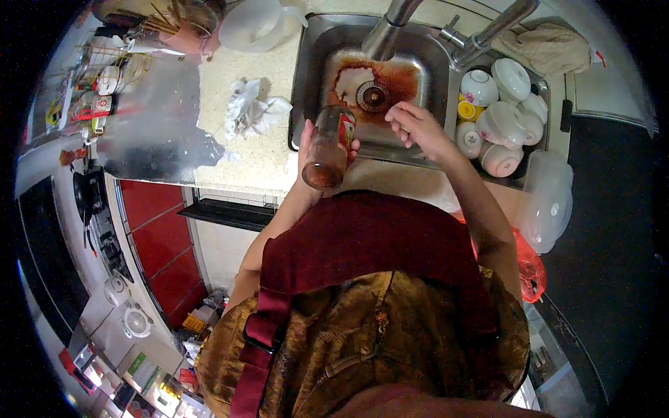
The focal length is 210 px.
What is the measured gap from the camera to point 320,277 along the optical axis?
196 millimetres

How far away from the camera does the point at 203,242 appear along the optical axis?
1467mm

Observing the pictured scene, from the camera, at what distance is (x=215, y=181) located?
20.15 inches

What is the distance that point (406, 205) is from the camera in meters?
0.315

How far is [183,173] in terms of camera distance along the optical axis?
51.5cm

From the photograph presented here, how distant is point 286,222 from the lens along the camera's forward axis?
36.2 cm

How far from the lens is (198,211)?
2.746 ft

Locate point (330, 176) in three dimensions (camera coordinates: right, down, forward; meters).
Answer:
(-0.016, -0.051, 0.308)

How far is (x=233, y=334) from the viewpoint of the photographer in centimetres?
17.4

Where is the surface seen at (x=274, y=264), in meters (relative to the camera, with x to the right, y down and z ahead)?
(-0.068, 0.054, 0.207)

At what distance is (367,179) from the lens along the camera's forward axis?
0.487m

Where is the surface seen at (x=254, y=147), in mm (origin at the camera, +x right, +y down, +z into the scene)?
(-213, -158, 475)
